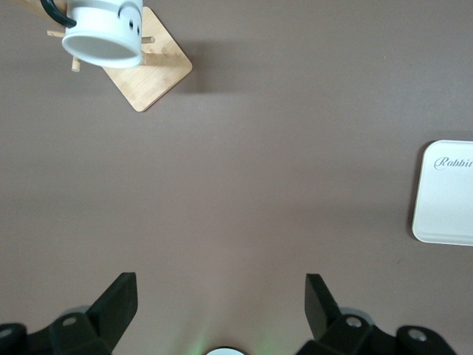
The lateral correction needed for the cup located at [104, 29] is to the left.
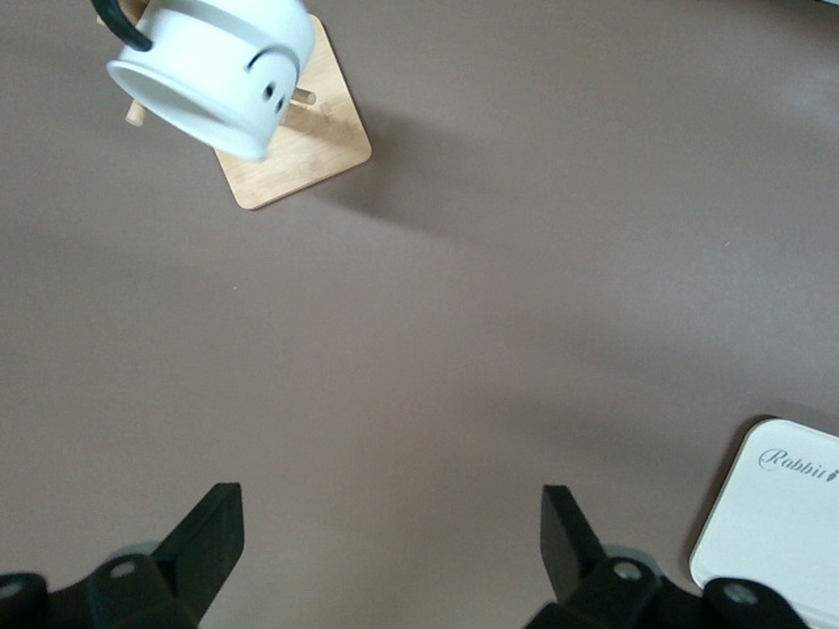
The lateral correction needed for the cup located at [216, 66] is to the left.
